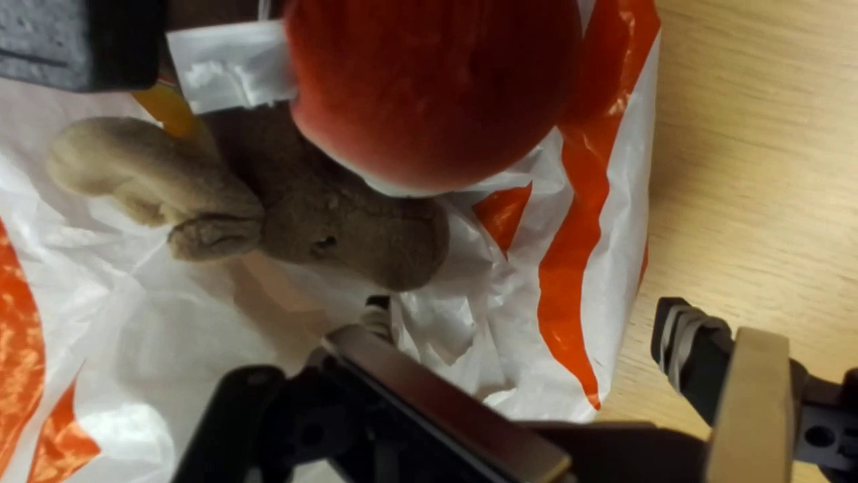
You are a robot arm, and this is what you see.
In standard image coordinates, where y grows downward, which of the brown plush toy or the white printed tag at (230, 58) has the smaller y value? the white printed tag
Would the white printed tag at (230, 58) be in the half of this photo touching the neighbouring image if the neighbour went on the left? yes
